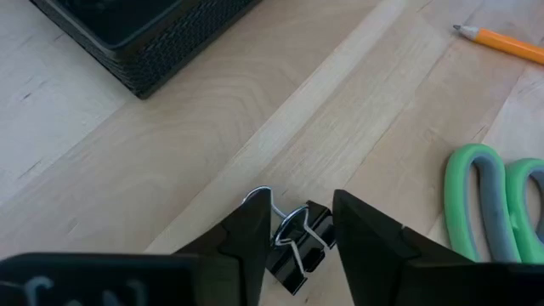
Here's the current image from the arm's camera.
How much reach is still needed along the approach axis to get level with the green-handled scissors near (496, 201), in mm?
26
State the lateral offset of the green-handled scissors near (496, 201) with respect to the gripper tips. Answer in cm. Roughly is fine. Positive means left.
-10
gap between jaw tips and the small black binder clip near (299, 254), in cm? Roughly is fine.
2
